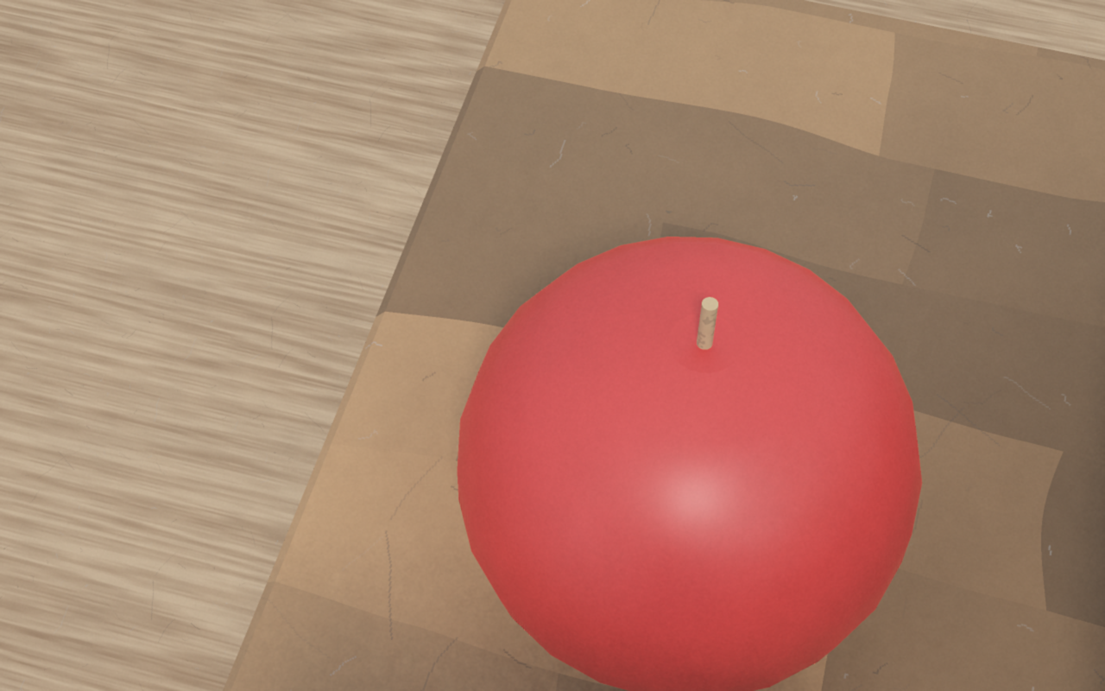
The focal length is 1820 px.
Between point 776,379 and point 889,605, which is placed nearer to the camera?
point 776,379

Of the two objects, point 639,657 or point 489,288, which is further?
point 489,288

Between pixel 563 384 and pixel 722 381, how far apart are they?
2.5 centimetres

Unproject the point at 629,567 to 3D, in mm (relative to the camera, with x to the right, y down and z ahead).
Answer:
(12, 34, 277)

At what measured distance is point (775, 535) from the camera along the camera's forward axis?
276 millimetres

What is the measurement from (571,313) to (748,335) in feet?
0.10

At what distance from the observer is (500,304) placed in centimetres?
37.7

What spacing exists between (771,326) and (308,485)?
0.360 ft

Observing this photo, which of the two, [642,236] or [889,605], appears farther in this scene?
[642,236]

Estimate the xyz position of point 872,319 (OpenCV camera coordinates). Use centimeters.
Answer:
(6.6, -0.5, 37.6)

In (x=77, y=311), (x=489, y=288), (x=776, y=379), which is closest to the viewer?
(x=776, y=379)

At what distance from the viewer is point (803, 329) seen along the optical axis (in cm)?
28.7

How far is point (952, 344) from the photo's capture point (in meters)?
0.37

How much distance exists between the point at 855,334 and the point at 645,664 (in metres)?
0.06

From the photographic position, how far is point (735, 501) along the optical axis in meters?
0.27

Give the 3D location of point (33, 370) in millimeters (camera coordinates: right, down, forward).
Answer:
(-346, 16, 1211)

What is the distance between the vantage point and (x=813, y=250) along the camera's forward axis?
1.269ft

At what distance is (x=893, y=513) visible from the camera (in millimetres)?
290

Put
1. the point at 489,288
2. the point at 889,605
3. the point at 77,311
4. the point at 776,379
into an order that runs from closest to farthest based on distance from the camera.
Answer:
the point at 776,379
the point at 889,605
the point at 489,288
the point at 77,311

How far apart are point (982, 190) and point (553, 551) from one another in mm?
162

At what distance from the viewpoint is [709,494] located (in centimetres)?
27.4

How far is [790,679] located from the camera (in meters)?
0.33

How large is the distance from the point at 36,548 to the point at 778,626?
92.6cm
